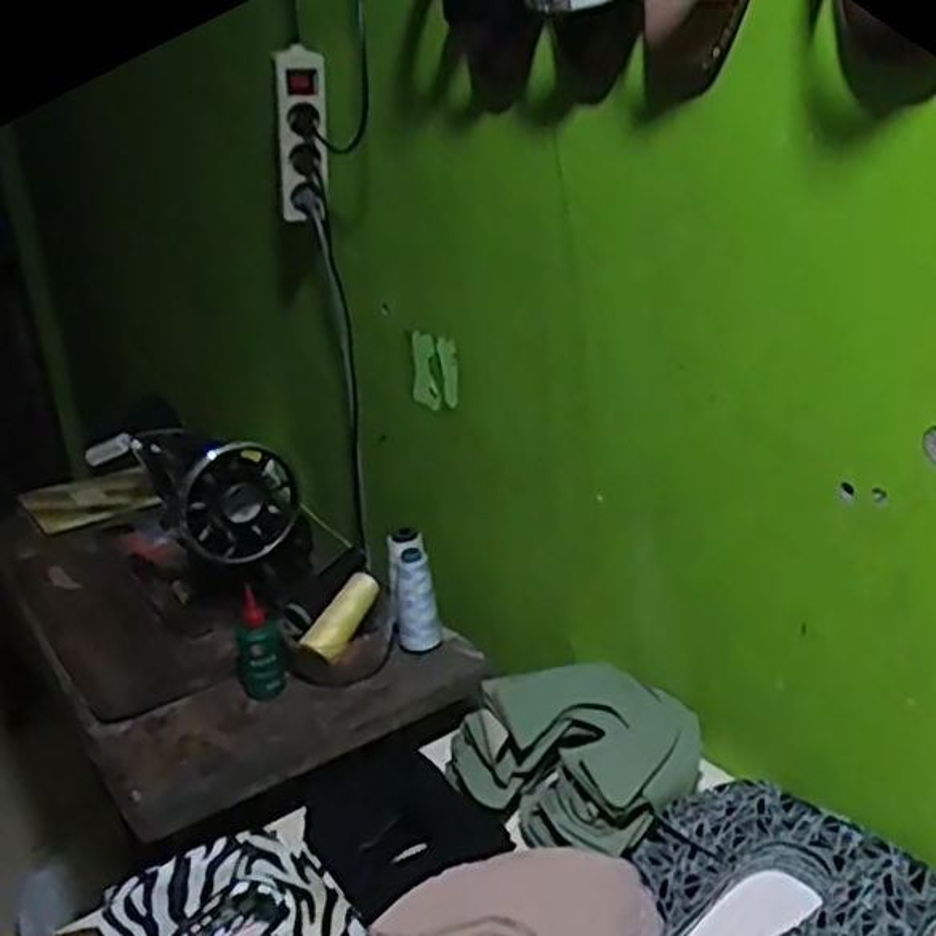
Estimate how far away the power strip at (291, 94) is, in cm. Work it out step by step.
Edges: (295, 44), (303, 221)
Physical size ~ 19.5 cm
Apparent size = sqrt((303 - 295)**2 + (221 - 44)**2) = 177 px
Focal length ~ 970 px
Depth = focal length * physical size / apparent size = 970 * 19.5 / 177 = 106.9 cm
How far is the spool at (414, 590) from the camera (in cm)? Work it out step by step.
Edges: (403, 527), (424, 653)
Physical size ~ 14.0 cm
Apparent size = sqrt((424 - 403)**2 + (653 - 527)**2) = 128 px
Depth = focal length * physical size / apparent size = 970 * 14.0 / 128 = 106.1 cm
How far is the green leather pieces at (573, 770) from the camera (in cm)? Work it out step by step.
Edges: (445, 768), (700, 768)
Physical size ~ 21.1 cm
Apparent size = 700 - 445 = 255 px
Depth = focal length * physical size / apparent size = 970 * 21.1 / 255 = 80.3 cm
